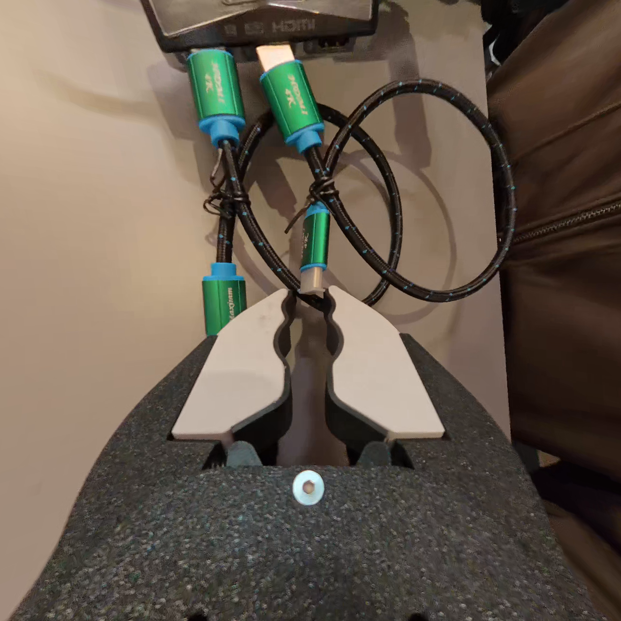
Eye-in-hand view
distance from camera to point 199,443?
Answer: about 6.1 cm
Can you tell me whether point 524,576 or point 256,93 is closer to the camera?
Answer: point 524,576
How far back from the lens is point 352,39?
Answer: about 11.6 cm
Who's farther from the camera here, point 549,37 or point 356,280?
Answer: point 549,37
